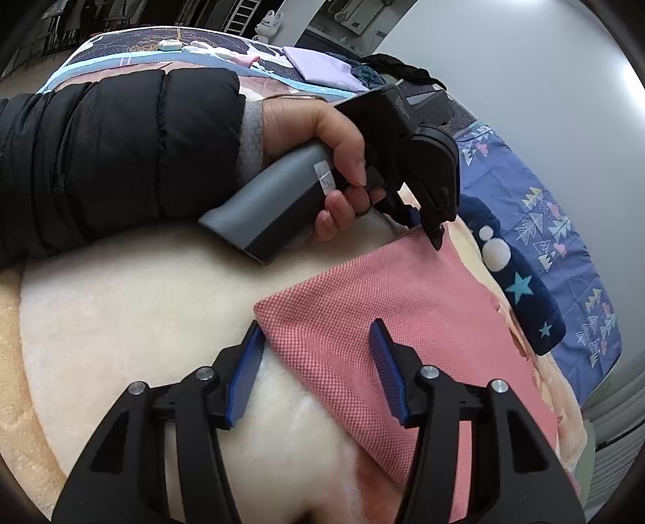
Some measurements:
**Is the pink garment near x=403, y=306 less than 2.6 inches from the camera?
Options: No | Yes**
No

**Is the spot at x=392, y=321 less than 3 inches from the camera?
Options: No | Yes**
No

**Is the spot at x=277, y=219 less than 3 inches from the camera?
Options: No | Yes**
No

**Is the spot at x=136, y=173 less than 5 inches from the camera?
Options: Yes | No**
Yes

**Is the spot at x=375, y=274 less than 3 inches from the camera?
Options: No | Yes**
No

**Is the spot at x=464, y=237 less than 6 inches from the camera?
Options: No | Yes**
No

